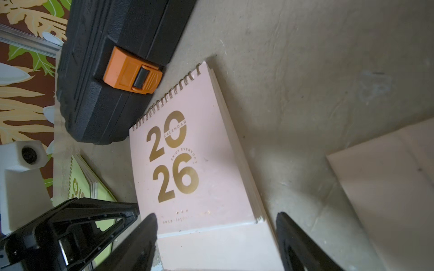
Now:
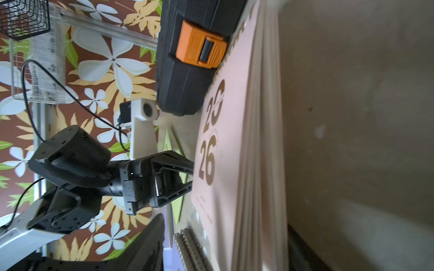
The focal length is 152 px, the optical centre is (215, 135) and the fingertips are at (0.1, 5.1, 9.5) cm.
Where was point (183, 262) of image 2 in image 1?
out of view
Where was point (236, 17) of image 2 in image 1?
[171, 51]
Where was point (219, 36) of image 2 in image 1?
[154, 66]
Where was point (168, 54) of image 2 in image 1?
[92, 78]
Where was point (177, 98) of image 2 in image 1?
[103, 125]
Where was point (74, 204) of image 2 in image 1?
out of view
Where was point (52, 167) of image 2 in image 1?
out of view
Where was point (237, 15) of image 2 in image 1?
[171, 49]
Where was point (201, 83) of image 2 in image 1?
[134, 108]
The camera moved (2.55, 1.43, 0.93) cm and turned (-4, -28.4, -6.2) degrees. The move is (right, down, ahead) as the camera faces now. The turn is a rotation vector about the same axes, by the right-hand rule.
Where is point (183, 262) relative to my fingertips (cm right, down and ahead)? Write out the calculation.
In image 1: out of view, so can't triangulate
Depth by eye: about 23.7 cm
Right of the camera: about -5.0 cm
Down from the camera: about 18.6 cm
Offset = (right, down, depth) - fingertips = (-5.0, 18.6, 23.7) - (0.1, 5.1, 9.5) = (-5.1, 13.5, 14.2) cm
Between the fingers? no
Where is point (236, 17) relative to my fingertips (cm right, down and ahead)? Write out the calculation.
In image 1: (171, 51)
Lens distortion: small
With the camera's turn undone = (171, 51) rotated by (4, 28.4, 6.2) degrees = (258, 36)
Shift in x = 258 - 236 = 22 px
Pixels from centre = 258 - 215 = 43 px
Depth = (focal length * move right - pixels from centre * move ahead) / shift = (152 * 2.55 - 43 * 0.93) / 22 = (387.6 - 39.99) / 22 = 347.61 / 22 = 15.8 cm
Right of the camera: about 2.1 cm
Down from the camera: about -11.4 cm
Offset = (right, down, depth) - fingertips = (2.1, -11.4, 15.8) - (0.1, 5.1, 9.5) = (2.0, -16.5, 6.3) cm
Between the fingers? no
